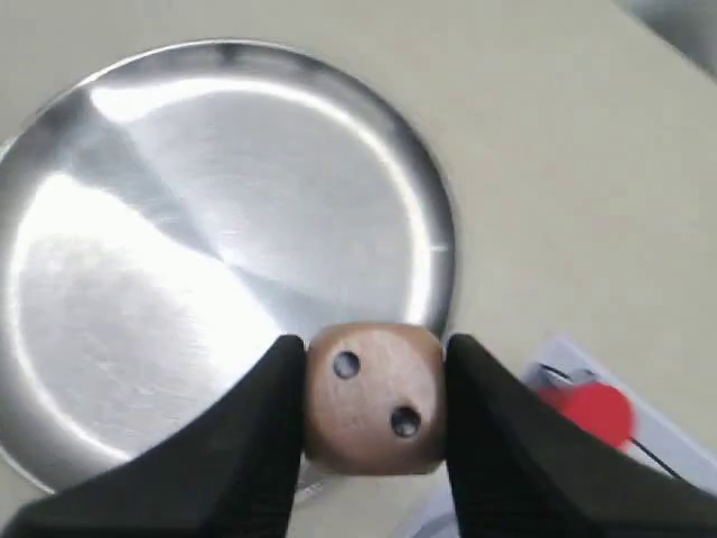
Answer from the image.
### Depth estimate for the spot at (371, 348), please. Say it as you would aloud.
eleven centimetres

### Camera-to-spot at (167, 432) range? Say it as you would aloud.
twenty-seven centimetres

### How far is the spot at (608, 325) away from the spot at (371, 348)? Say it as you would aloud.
twenty-five centimetres

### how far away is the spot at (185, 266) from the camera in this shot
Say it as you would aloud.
twenty-nine centimetres

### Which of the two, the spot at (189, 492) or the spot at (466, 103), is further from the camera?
the spot at (466, 103)

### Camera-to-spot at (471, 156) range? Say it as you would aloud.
thirty-three centimetres

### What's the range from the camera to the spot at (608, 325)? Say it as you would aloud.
thirty-one centimetres

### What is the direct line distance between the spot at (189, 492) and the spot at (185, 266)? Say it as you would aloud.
twenty-four centimetres

